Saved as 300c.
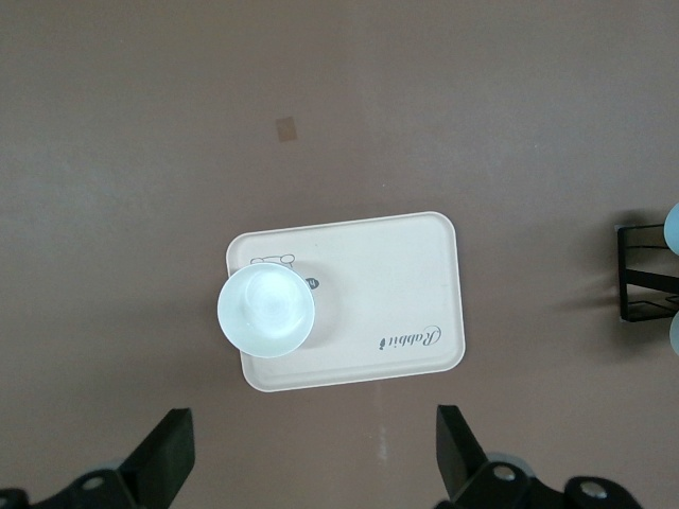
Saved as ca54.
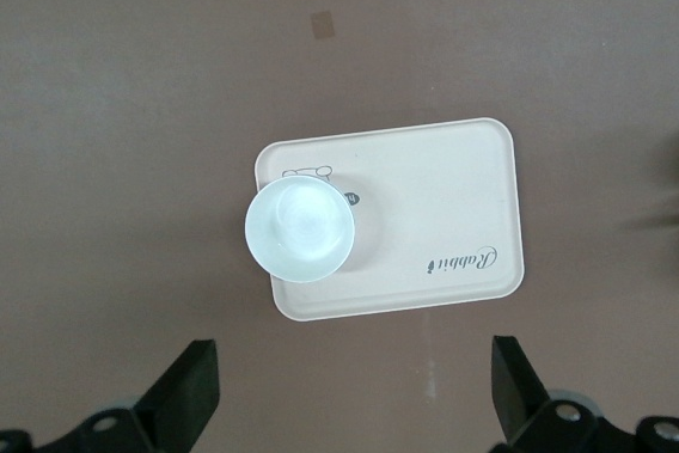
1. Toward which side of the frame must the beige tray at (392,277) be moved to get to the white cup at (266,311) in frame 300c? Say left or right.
Left
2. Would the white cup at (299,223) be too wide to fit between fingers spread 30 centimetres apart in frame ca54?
No
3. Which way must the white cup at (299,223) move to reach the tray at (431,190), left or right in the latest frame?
Right
